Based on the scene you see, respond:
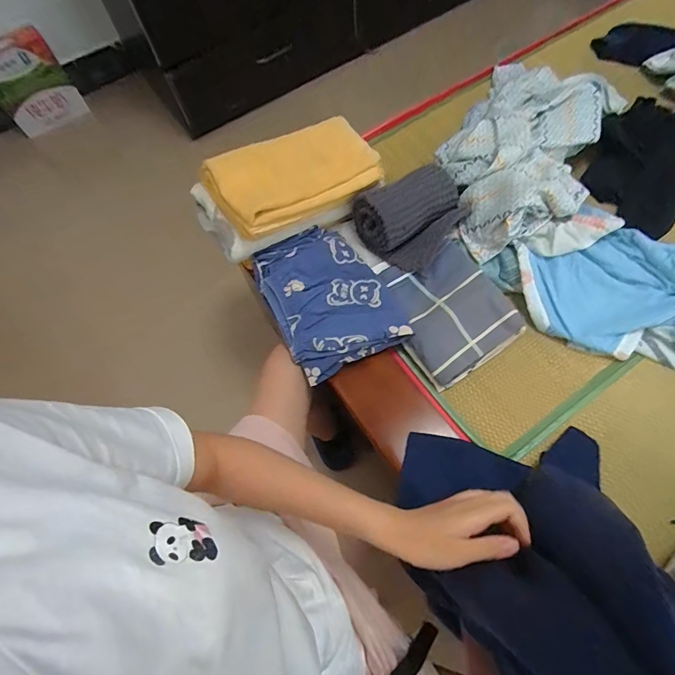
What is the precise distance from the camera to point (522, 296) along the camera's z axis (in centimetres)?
77.9

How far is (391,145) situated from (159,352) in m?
1.58

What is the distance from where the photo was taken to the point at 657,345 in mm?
695

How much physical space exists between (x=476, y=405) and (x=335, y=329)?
0.28 m

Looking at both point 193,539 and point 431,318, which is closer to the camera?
point 193,539

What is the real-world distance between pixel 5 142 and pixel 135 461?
1.98m

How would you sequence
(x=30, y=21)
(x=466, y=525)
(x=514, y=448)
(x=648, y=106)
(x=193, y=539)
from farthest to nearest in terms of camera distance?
(x=30, y=21) → (x=648, y=106) → (x=514, y=448) → (x=466, y=525) → (x=193, y=539)

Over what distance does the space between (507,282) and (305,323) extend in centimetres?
39.0

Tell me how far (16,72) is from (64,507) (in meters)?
1.72

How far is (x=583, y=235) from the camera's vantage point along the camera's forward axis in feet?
2.49

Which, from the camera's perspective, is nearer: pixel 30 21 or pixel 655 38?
pixel 655 38

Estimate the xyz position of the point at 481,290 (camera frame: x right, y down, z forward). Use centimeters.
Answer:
(25.9, -8.2, 72.2)

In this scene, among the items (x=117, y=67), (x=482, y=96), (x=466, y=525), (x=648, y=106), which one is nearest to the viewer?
(x=466, y=525)

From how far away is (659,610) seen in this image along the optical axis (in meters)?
0.22

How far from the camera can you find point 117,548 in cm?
23.0

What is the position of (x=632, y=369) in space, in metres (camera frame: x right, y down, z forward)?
(0.528, 0.057, 0.695)

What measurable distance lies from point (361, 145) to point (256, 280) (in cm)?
32.1

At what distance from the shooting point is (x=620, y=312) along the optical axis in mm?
719

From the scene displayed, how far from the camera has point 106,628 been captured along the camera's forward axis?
0.20m

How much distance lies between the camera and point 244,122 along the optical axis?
178.4 centimetres

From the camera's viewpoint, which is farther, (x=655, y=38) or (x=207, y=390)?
(x=207, y=390)

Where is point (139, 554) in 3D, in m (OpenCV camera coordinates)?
(-0.115, 0.127, 0.236)

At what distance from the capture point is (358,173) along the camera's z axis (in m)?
0.79
